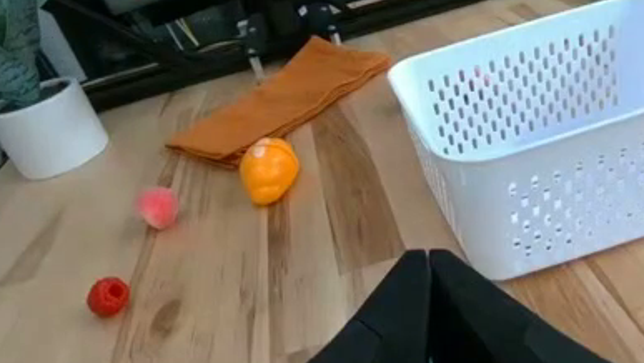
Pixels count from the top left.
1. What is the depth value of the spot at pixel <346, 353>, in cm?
6.5 centimeters
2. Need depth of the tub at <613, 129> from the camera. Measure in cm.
23.0 centimeters
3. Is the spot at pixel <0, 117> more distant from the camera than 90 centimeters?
no
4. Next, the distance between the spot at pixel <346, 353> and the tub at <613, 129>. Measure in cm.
21.4 centimeters
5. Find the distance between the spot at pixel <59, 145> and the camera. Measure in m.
0.584 meters
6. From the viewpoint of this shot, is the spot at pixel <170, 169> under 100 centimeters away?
yes
